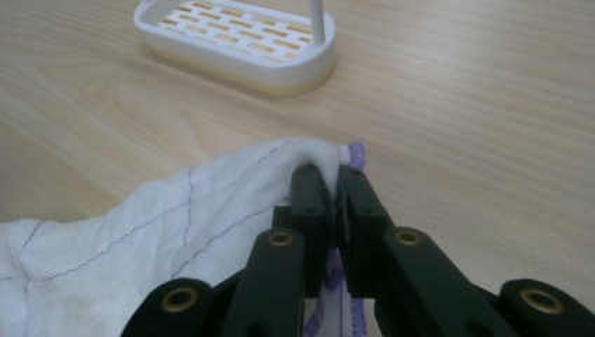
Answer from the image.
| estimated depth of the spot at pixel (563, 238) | 5.4 inches |
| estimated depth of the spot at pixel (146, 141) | 8.0 inches |
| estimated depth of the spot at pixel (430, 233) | 5.8 inches |
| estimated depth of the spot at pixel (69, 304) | 5.1 inches |
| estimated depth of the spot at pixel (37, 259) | 5.8 inches |
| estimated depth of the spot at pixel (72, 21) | 11.5 inches |
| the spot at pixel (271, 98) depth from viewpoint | 8.1 inches |
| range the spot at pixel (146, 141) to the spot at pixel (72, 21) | 7.6 inches |
